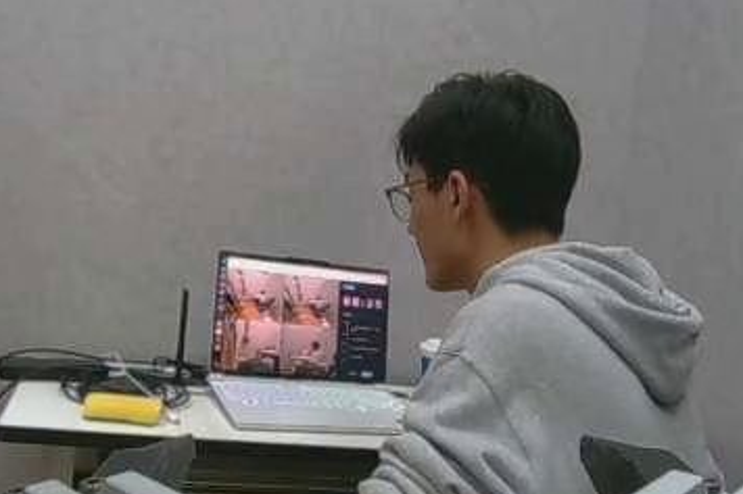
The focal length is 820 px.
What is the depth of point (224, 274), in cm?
149.6
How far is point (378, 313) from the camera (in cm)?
161.0
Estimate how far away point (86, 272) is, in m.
1.62
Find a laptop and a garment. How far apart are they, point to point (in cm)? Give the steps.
Laptop: pixel (297, 326), depth ≈ 154.0 cm
Garment: pixel (570, 347), depth ≈ 74.1 cm
Gap in the image plane ≈ 30.2 cm
Depth gap = 154.0 - 74.1 = 79.9 cm
Distance = sqrt(gap in the image plane^2 + depth gap^2) = sqrt(30.2^2 + 79.9^2) = 85.4 cm
